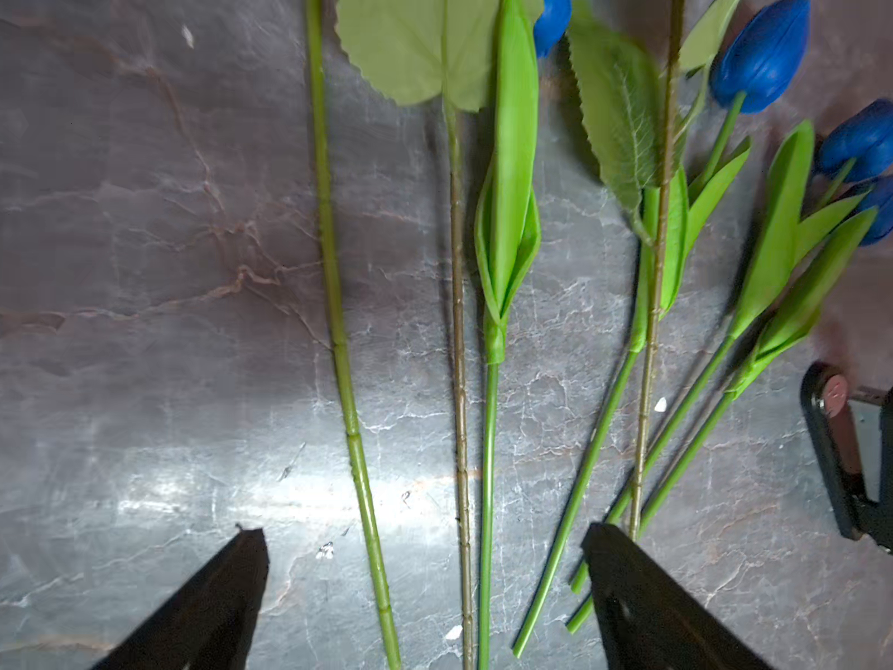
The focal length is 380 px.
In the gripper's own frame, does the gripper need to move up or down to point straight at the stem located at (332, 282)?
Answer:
Up.
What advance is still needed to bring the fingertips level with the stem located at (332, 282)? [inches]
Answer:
Approx. 2.9 inches.
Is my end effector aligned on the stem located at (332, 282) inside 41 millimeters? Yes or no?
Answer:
No.
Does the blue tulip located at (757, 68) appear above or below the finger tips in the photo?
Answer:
Above.
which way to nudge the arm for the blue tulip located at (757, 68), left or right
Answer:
Right.
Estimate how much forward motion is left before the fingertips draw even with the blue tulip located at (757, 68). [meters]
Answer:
Approx. 0.150 meters.
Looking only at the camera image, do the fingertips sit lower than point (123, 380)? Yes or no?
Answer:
Yes.
